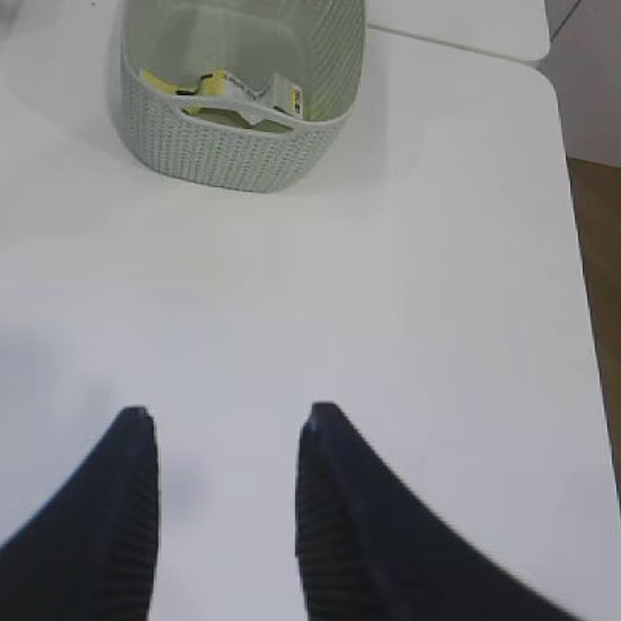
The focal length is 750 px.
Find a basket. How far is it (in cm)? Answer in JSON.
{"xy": [242, 145], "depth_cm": 46.1}
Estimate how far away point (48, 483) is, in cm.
40.3
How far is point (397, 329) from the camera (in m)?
0.491
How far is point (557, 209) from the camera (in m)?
0.570
